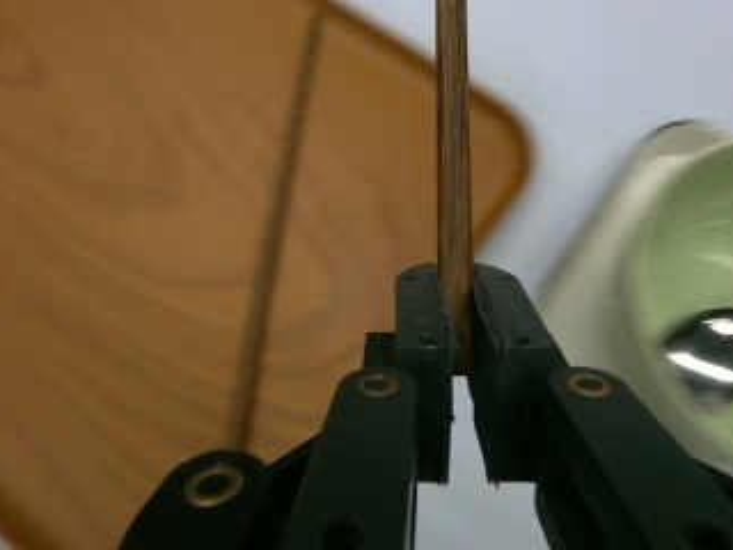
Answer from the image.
The distance of the spoon seen at [720, 354] from the surface at [250, 315] is about 0.205 m.
The camera is separated from the surface at [498, 457] by 0.078 m.
Measured from the camera, the spoon seen at [720, 354] is 0.203 m away.
Relative to the camera, the surface at [175, 113] sits at a depth of 0.256 m.
The estimated distance from the surface at [56, 118] to the surface at [202, 381] is 0.155 m.
The surface at [727, 152] is at a depth of 0.169 m.
Measured from the camera, the closer of the surface at [617, 273] and the surface at [56, 118] is the surface at [617, 273].
The depth of the surface at [250, 315] is 0.221 m.
